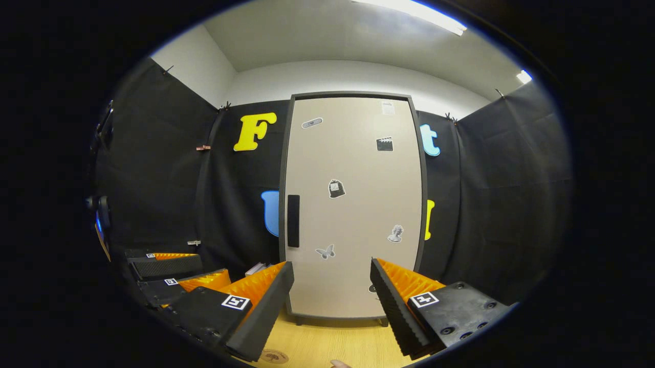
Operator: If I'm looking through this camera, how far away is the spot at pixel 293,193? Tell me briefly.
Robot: The camera is 37.5 centimetres from the spot at pixel 293,193.
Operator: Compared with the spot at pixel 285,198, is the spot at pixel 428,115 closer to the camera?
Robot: No.
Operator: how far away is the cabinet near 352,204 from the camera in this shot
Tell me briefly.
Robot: Roughly 35.1 centimetres.
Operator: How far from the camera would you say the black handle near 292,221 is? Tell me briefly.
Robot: Maybe 35.7 centimetres.
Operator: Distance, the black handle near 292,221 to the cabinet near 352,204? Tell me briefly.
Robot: That's roughly 14.0 centimetres.
